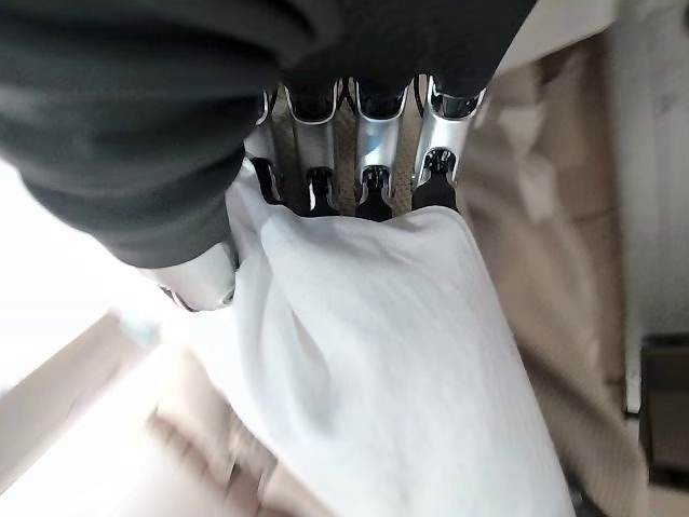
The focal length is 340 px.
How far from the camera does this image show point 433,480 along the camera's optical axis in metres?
0.08

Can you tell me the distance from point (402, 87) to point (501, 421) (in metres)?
0.09

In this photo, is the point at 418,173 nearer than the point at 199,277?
No

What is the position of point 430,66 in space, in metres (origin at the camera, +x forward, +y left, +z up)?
(0.077, -0.018, 0.042)

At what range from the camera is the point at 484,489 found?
83 mm

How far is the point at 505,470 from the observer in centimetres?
8.4

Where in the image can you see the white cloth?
[388,355]

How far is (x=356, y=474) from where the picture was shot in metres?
0.08

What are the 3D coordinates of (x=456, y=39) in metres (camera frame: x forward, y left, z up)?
(0.070, -0.022, 0.043)

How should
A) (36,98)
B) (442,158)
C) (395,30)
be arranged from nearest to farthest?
1. (36,98)
2. (395,30)
3. (442,158)

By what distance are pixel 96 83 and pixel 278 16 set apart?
27 mm

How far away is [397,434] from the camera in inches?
3.28

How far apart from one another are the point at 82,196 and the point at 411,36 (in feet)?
0.23

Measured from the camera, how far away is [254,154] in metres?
0.10

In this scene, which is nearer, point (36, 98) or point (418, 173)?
point (36, 98)

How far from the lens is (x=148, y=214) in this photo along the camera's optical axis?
0.07 meters

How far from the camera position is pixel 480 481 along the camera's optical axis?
0.08m
